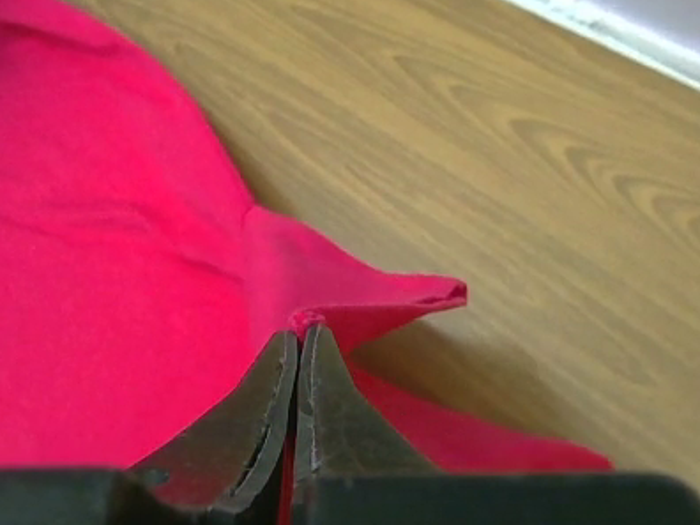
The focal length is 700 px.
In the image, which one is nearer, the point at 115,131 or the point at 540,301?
the point at 540,301

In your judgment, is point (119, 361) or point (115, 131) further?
point (115, 131)

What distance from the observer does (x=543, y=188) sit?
0.36 m

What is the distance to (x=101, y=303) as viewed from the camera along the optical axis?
0.43 meters

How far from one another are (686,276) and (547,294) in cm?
6.2

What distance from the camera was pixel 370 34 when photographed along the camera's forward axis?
0.44m

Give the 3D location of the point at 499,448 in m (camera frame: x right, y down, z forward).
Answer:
(0.066, 0.082, 0.311)

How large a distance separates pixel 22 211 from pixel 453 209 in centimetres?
31.1

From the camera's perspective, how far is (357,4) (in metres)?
0.46

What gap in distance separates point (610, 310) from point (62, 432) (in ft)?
1.02

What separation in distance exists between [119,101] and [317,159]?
0.18 m

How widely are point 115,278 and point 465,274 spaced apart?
0.721 feet

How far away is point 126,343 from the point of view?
16.30 inches

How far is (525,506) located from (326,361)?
0.291 feet

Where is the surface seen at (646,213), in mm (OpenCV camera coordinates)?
(143, -24, 340)

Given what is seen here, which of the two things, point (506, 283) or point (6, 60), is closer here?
point (506, 283)

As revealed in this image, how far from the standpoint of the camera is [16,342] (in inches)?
17.53

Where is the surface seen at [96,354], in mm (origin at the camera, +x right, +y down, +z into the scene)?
(-154, 56, 419)

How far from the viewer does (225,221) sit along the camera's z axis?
420 millimetres

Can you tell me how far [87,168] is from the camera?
48.3 cm

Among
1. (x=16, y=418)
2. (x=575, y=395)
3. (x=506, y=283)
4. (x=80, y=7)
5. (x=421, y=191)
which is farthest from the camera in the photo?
(x=80, y=7)

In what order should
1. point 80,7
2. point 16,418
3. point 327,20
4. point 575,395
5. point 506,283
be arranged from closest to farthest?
point 575,395, point 506,283, point 16,418, point 327,20, point 80,7

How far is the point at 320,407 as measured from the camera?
0.10 m
